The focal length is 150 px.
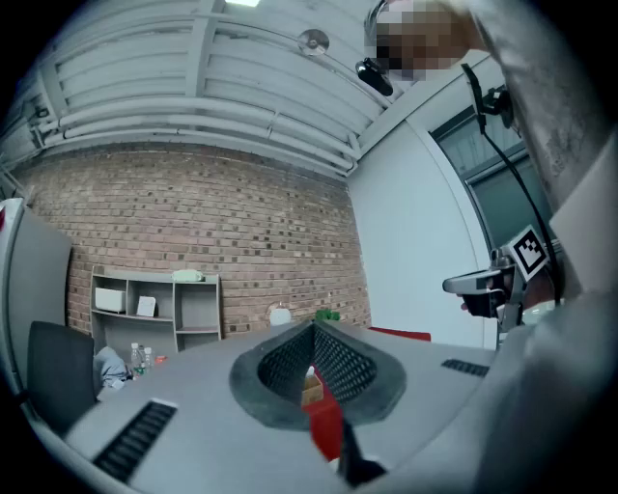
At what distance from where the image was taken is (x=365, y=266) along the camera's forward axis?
62.32 inches

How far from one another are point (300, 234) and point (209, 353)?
125.6cm

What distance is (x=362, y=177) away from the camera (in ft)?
5.57

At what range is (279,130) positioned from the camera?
1.24 metres

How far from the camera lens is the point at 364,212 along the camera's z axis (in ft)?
5.43

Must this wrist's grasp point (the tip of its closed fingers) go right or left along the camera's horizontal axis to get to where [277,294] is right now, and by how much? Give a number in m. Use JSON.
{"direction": "left", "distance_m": 0.242}

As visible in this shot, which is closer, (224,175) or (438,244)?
(438,244)

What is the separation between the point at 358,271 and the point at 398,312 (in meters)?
0.57

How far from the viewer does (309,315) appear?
3.679 ft

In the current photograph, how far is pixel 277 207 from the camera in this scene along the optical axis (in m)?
1.26

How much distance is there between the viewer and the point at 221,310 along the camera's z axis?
0.83 metres

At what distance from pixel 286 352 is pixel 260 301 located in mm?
1012

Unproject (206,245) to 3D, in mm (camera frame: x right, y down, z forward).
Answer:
(-719, -16, 900)

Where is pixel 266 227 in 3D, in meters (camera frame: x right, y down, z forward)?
(-0.344, -0.170, 1.165)

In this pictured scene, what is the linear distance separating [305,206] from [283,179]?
365 millimetres

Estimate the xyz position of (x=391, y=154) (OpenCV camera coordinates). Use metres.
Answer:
(0.925, -1.044, 1.343)

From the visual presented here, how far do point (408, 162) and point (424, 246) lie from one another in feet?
2.81

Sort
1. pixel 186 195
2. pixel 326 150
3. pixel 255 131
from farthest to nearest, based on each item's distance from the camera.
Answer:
pixel 326 150, pixel 255 131, pixel 186 195

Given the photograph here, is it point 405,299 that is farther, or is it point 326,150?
point 326,150

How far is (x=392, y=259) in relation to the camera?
4.300 feet

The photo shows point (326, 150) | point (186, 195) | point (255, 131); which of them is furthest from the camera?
point (326, 150)

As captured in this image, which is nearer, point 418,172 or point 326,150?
point 418,172

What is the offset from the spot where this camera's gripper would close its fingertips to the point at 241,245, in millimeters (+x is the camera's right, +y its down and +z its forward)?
(-505, -70, 916)

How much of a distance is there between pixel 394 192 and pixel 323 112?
116.2 cm

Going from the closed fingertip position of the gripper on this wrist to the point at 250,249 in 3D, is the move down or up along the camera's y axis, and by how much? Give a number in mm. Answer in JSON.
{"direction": "up", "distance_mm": 41}

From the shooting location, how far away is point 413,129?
1.08 metres

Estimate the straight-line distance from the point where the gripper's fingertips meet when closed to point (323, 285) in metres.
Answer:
1.20
